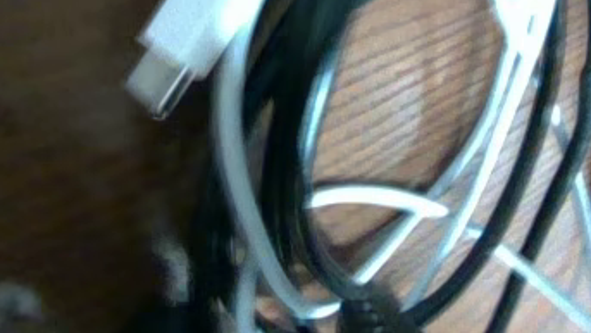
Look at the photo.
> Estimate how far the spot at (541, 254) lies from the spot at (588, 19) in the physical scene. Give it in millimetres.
About 87mm.
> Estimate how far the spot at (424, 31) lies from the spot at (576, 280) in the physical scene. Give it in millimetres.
About 181mm.
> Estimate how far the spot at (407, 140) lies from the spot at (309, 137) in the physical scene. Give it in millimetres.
About 48mm.
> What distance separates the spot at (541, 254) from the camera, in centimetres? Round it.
Approximately 21cm.
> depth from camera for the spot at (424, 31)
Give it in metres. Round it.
0.12m or so.
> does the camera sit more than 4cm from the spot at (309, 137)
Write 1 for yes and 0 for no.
1
